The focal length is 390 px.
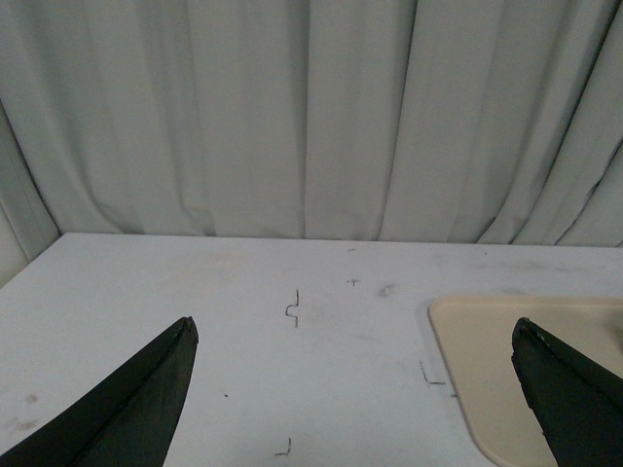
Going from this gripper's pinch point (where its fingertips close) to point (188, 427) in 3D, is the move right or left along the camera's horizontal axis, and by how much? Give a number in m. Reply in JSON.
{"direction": "left", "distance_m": 0.119}

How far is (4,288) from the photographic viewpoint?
504 millimetres

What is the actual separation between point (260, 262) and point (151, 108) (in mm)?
247

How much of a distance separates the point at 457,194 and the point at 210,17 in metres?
0.385

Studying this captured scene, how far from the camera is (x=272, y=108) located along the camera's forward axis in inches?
18.95

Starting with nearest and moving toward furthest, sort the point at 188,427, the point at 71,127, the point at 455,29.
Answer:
1. the point at 188,427
2. the point at 455,29
3. the point at 71,127

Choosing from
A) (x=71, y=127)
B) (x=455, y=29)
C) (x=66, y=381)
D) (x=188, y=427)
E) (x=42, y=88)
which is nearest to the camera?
(x=188, y=427)

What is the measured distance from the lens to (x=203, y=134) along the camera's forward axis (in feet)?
1.644

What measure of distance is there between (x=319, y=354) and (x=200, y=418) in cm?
13.5

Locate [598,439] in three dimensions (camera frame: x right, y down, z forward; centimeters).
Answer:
(5.5, 3.8, 7.4)

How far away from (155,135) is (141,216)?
0.144 m

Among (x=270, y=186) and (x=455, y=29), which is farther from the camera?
(x=270, y=186)

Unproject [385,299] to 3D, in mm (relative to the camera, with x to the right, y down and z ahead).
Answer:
(95, 77, 497)

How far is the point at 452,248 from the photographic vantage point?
1.973ft

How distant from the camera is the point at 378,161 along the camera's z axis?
1.708 ft

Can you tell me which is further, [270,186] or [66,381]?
[270,186]

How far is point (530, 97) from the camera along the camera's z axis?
476 millimetres

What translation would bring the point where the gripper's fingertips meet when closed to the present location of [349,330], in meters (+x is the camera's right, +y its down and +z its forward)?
(0.035, 0.084, 0.347)

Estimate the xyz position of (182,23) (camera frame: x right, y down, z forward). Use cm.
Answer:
(-14.8, -24.6, 44.1)

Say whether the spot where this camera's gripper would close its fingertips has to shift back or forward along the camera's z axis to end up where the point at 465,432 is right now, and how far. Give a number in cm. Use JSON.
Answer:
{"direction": "forward", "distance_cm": 24.2}

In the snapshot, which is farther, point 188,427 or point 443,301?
point 443,301

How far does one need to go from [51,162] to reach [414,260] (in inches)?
20.98

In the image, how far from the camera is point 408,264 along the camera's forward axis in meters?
0.563

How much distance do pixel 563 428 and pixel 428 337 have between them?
0.375m

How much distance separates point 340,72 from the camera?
0.450m

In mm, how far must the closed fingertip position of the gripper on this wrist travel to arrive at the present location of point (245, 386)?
314

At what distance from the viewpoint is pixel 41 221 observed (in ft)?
1.879
